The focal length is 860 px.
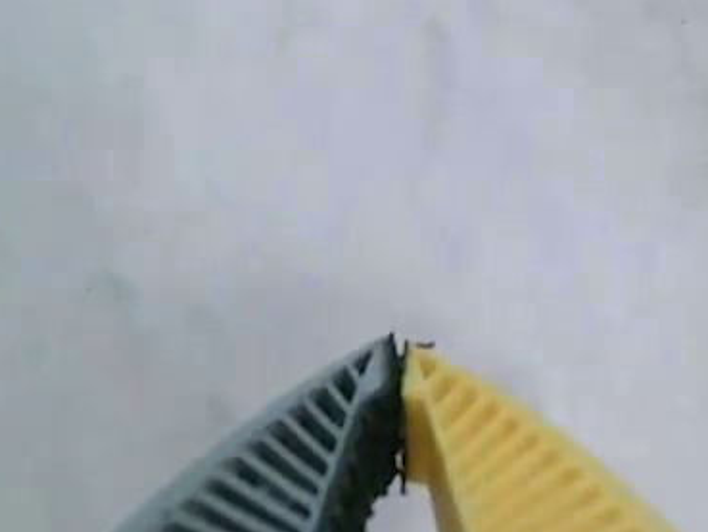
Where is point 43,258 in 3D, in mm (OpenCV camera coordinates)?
(-61, -2, 179)

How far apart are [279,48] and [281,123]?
17 mm

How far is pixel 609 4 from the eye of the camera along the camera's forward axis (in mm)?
170

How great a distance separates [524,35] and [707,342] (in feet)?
0.231

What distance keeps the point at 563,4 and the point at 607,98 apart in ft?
0.074

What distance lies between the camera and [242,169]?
0.176m

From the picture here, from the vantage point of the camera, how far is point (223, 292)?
0.563ft

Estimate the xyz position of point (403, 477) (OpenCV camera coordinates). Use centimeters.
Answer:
(0.7, 2.9, 12.2)

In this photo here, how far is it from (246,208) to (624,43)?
0.083m

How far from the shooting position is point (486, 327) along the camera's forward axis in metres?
0.161

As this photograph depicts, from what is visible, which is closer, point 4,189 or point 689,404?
point 689,404

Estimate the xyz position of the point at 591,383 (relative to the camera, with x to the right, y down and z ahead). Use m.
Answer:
(0.043, 0.021, 0.156)

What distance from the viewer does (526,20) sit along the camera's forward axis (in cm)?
17.3

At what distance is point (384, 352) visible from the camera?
0.406 feet

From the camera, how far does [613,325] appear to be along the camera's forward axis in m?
0.157

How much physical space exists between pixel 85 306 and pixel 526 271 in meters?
0.085

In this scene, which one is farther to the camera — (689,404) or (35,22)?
(35,22)

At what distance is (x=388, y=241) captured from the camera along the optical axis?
0.168 meters

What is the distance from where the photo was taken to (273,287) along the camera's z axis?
0.170m

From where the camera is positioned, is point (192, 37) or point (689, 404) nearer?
point (689, 404)

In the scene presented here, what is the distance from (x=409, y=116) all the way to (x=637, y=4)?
0.171 ft
